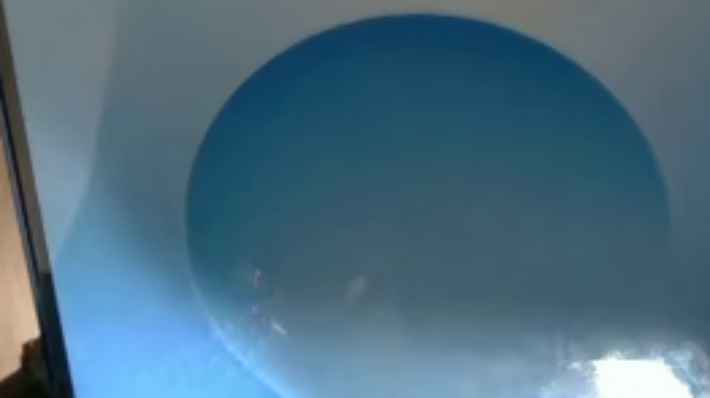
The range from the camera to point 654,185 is 76 mm.
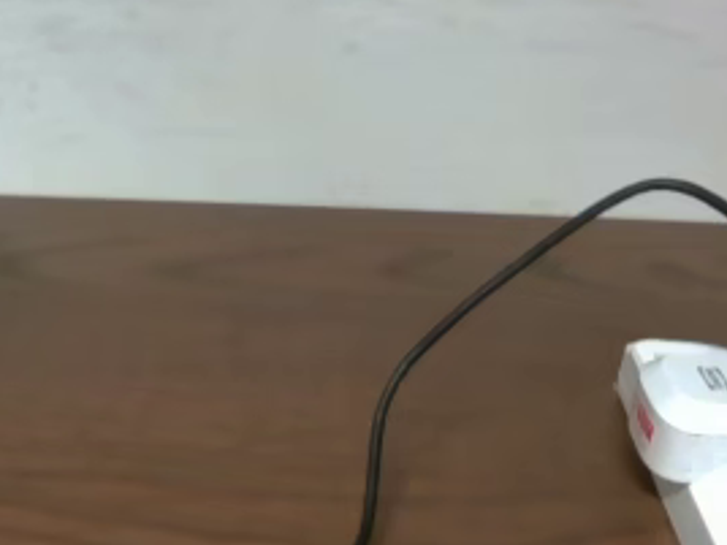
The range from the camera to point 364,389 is 430 mm.
